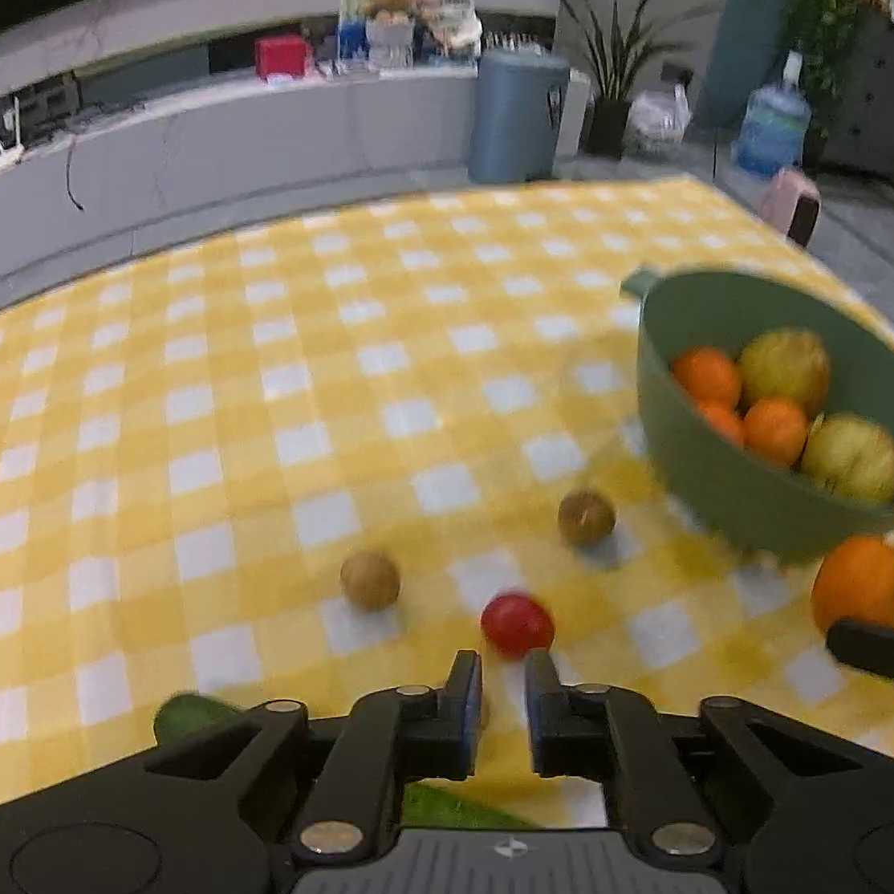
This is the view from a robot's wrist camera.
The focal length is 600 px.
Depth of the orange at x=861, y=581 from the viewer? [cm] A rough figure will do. About 18 cm from the camera.
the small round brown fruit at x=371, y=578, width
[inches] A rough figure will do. Close to 1 in.
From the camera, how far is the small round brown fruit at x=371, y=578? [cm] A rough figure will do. About 25 cm.
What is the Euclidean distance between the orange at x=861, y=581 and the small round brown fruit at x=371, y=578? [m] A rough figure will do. Just about 0.19 m.
